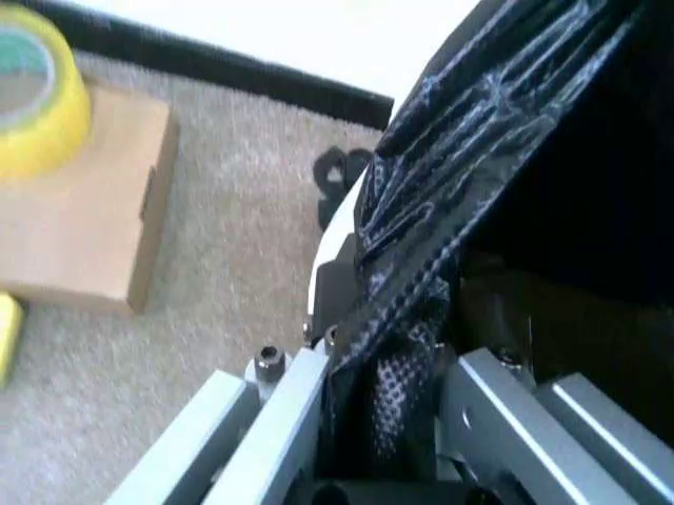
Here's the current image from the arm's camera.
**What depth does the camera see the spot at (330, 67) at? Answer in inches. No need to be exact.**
19 inches or so.

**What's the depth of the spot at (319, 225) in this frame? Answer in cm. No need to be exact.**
Depth: 48 centimetres.

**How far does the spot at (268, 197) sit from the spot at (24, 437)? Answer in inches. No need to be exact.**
Somewhere around 12 inches.

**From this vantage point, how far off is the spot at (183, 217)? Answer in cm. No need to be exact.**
43 centimetres, roughly.

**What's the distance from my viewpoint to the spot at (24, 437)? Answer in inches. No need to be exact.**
It's about 12 inches away.

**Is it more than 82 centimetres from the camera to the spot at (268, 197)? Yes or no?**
No

